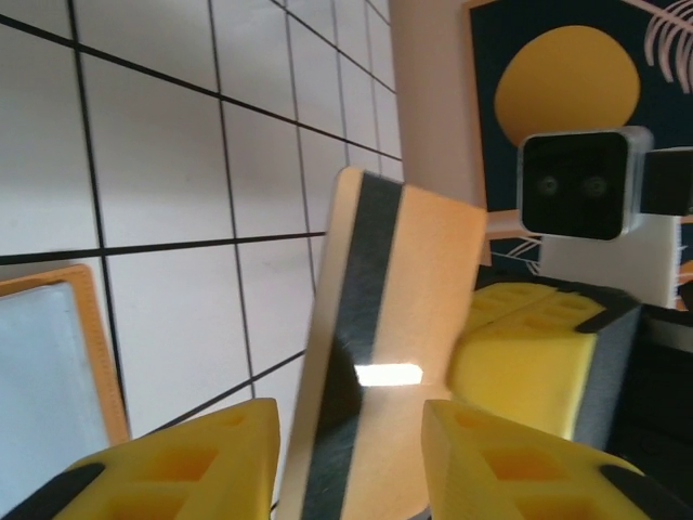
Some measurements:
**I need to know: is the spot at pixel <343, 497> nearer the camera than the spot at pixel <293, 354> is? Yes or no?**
Yes

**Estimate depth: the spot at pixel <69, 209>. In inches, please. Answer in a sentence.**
It's roughly 7.8 in from the lens.

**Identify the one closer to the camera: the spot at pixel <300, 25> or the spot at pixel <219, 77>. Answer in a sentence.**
The closer one is the spot at pixel <219, 77>.

